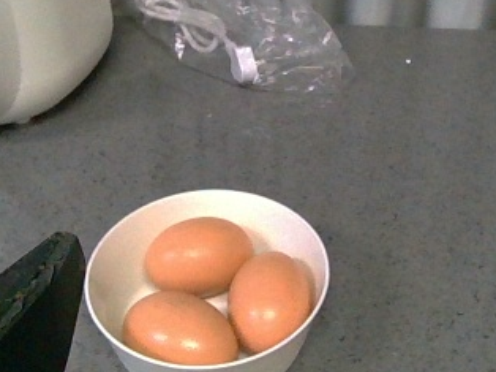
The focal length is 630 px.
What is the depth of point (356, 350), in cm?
32.6
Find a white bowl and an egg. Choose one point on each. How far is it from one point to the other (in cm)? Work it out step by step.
White bowl: pixel (114, 274), depth ≈ 32.7 cm
Egg: pixel (199, 254), depth ≈ 33.0 cm
Difference across the image ≈ 4.5 cm
Depth difference = 33.0 − 32.7 = 0.3 cm
Distance = √(difference across the image² + depth difference²) = √(4.5² + 0.3²) = 4.5 cm
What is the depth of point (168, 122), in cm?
52.4
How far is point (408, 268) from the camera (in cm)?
37.8
